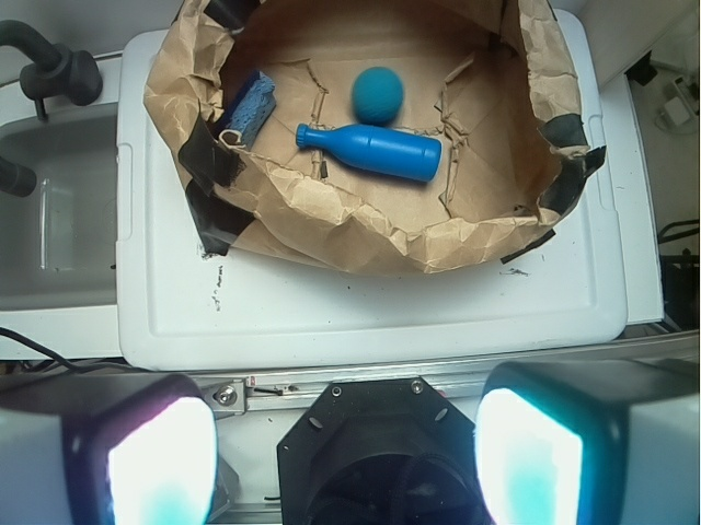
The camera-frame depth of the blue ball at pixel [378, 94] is 28.9 cm.
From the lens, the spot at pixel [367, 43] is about 30.8 cm away.
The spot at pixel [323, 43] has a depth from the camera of 30.8 cm.
